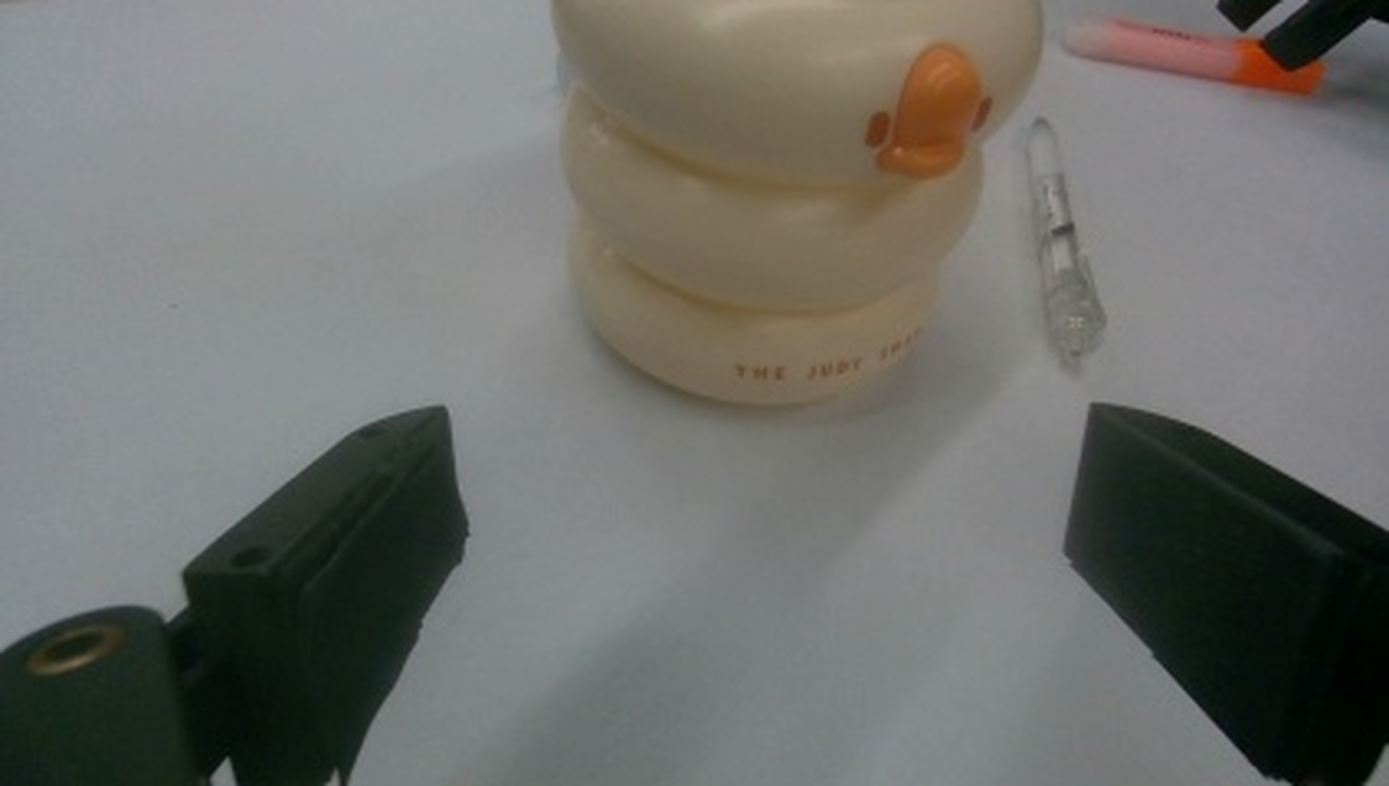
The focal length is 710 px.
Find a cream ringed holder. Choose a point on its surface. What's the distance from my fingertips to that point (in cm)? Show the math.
Where the fingertips would meet: at (755, 440), depth ≈ 11.4 cm
Cream ringed holder: at (787, 198), depth ≈ 14.1 cm
Forward = object depth - fingertip depth = 14.1 - 11.4 = 2.7 cm
Right of the fingertips ≈ 0.9 cm
Down from the fingertips ≈ -4.6 cm
Total distance = √(forward² + right² + down²) = √(2.7² + 0.9² + (-4.6)²) = 5.4 cm
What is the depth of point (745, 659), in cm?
14.8
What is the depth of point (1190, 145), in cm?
31.0
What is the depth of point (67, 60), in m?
0.277
